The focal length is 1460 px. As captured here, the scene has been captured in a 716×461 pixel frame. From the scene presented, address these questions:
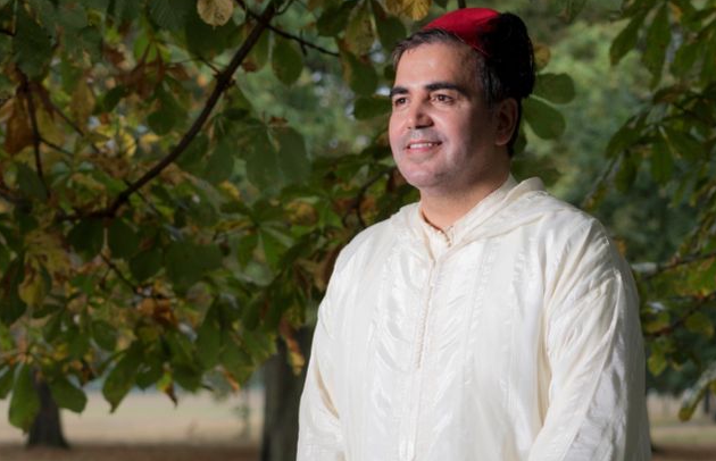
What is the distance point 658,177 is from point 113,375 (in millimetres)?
1985

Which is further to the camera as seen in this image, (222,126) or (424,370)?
(222,126)

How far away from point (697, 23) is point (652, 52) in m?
0.25

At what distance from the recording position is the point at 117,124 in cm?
532

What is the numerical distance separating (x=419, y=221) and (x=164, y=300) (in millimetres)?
2591

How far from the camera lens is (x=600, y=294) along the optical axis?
236cm

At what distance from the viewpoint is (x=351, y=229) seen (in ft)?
15.2

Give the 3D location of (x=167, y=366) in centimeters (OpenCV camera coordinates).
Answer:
(-72, 51, 551)

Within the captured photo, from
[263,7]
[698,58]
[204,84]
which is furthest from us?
[263,7]

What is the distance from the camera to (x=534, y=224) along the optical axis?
251 centimetres

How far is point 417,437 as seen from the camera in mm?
2493

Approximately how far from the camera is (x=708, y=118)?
4.97 meters

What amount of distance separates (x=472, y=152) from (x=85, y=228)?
7.55ft

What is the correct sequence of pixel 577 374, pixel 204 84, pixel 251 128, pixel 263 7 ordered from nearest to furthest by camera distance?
pixel 577 374, pixel 251 128, pixel 204 84, pixel 263 7

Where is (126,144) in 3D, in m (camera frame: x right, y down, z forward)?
(-0.83, -0.31, 5.26)

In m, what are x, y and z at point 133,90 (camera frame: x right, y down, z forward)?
(-0.72, -0.45, 4.67)

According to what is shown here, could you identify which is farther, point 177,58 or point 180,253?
point 177,58

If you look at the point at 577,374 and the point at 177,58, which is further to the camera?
the point at 177,58

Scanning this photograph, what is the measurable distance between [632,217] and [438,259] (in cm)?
1619

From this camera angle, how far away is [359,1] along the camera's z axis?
4.33 metres

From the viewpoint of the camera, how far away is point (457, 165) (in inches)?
98.9

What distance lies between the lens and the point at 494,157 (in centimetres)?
258

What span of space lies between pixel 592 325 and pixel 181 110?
2.70m
